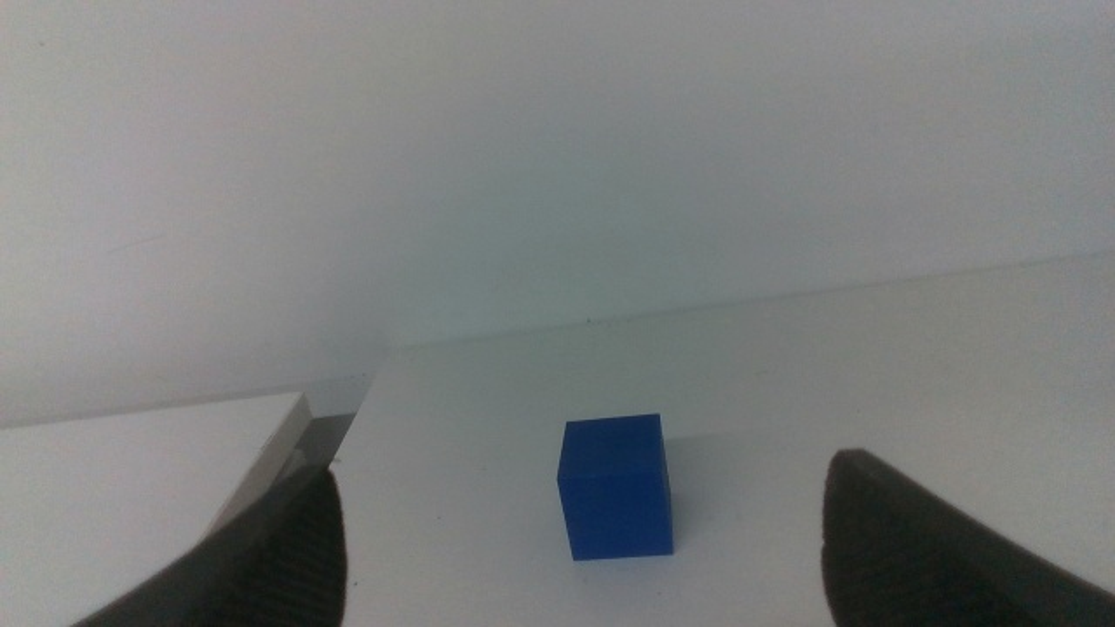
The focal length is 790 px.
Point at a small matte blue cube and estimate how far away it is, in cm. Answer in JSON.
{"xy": [614, 479], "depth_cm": 37.1}
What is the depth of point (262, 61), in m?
0.569
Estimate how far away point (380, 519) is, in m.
0.457
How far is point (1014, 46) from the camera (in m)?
0.542
